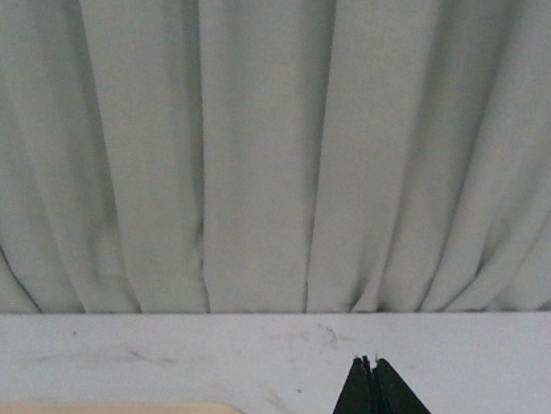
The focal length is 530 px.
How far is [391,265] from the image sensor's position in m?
0.498

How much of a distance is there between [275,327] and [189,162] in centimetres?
19.7

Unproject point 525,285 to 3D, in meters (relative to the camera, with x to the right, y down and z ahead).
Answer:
(0.251, 0.078, 0.509)

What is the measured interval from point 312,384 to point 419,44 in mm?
294

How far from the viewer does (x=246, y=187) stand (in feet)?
1.468

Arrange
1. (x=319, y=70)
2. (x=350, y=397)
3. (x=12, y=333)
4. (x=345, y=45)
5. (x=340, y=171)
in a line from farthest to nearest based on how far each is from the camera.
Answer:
(x=12, y=333) → (x=340, y=171) → (x=319, y=70) → (x=345, y=45) → (x=350, y=397)

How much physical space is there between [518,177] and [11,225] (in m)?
0.443

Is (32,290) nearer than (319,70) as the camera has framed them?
No

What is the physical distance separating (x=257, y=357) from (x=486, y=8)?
1.147 feet

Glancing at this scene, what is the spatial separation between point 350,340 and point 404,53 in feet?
0.906

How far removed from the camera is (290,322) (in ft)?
1.756

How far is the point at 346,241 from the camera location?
1.550 feet

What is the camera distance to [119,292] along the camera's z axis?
53.2 centimetres

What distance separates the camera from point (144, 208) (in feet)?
1.507

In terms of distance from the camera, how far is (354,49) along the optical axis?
1.228 feet

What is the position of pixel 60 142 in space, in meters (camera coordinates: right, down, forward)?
(-0.166, -0.049, 0.422)

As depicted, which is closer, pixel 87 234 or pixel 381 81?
pixel 381 81

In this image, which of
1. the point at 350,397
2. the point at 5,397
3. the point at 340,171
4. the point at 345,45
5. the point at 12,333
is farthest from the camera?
the point at 12,333

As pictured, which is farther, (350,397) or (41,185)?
(41,185)

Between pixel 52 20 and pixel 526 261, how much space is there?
443mm

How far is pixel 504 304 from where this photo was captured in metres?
0.534

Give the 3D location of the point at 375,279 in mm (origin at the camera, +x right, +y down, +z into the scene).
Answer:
(97, 70, 498)

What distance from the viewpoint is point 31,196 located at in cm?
46.5
